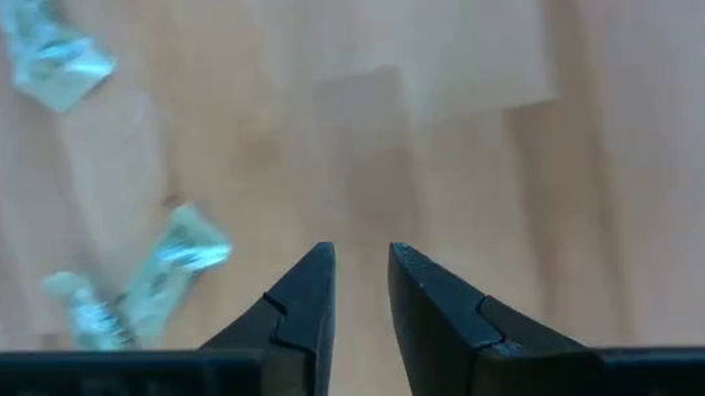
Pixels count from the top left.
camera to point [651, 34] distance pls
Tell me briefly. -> 12.1 cm.
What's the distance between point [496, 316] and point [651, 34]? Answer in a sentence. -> My estimate is 10.2 cm.
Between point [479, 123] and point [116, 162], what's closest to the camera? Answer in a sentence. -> Pretty sure it's point [479, 123].
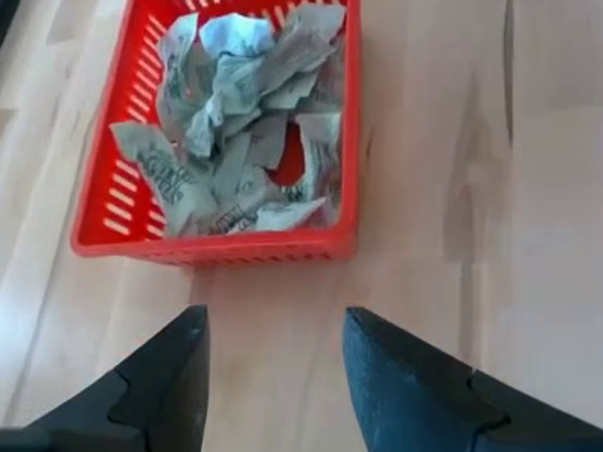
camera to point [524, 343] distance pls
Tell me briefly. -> 17.6 cm.
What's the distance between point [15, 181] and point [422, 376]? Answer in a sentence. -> My estimate is 30.6 cm.
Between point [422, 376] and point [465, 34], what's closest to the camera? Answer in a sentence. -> Pretty sure it's point [422, 376].
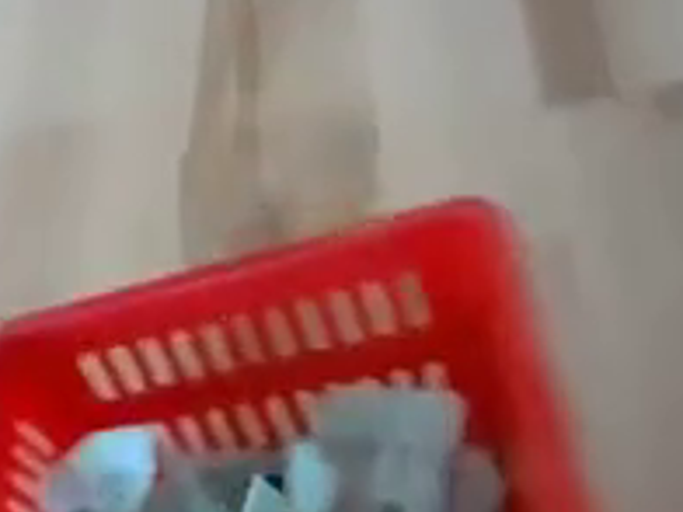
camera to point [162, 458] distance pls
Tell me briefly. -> 22.3 cm.
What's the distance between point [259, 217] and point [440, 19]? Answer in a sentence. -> My estimate is 8.5 cm.
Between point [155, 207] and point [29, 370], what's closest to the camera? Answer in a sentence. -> Pretty sure it's point [29, 370].
